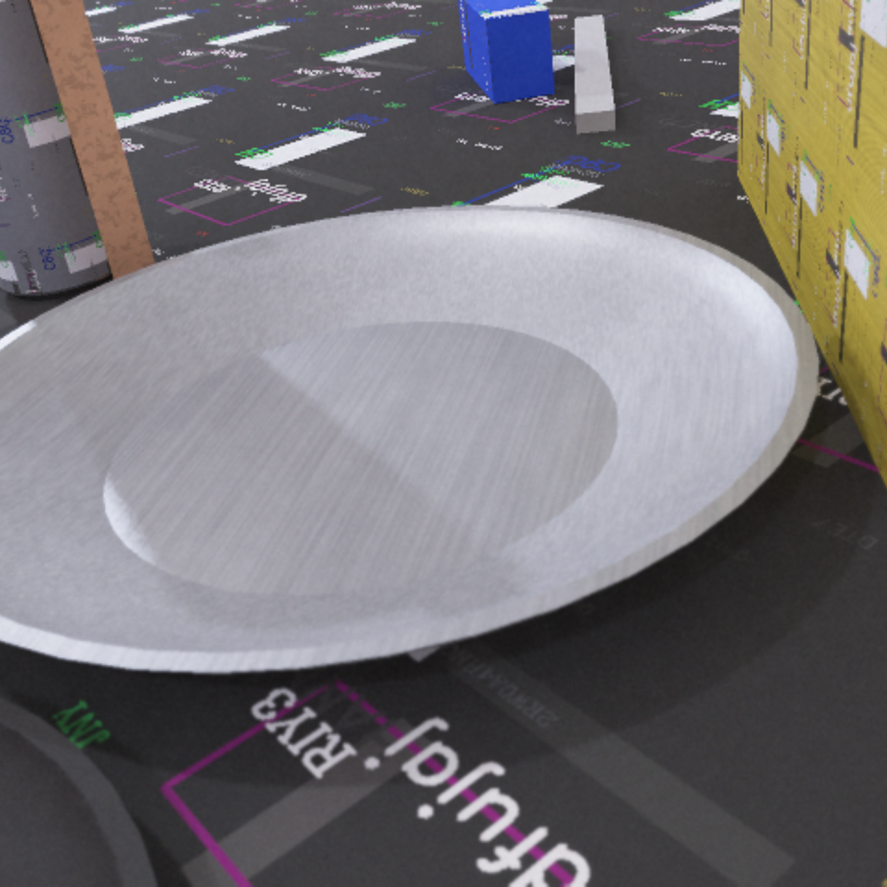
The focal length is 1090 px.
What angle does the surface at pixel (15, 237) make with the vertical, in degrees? ~0 degrees
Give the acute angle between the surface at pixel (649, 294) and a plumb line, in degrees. ~64 degrees
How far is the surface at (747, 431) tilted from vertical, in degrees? ~59 degrees
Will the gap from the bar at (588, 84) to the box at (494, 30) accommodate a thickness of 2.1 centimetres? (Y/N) N
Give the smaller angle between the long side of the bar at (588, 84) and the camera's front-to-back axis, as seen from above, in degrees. ~10 degrees
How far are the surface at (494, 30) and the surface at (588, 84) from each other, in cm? ~6.0 centimetres
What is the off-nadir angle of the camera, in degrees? ~59 degrees
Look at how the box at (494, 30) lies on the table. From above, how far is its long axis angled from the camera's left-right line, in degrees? ~81 degrees
